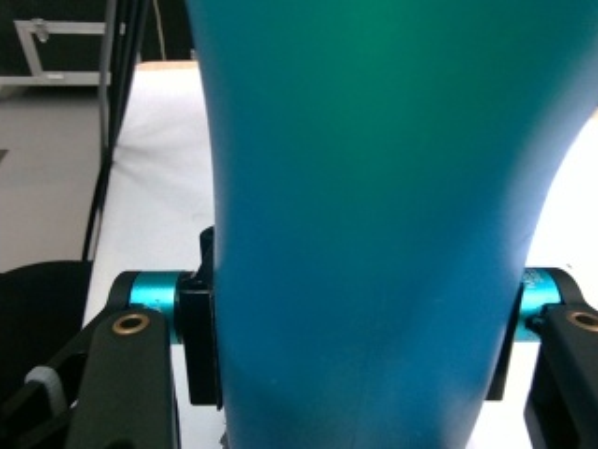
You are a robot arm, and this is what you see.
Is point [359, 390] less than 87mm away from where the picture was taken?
yes
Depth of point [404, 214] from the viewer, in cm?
5.1cm
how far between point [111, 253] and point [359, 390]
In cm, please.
21.7cm
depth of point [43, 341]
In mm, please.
293mm
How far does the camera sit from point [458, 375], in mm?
68mm
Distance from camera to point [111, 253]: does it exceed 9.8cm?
yes
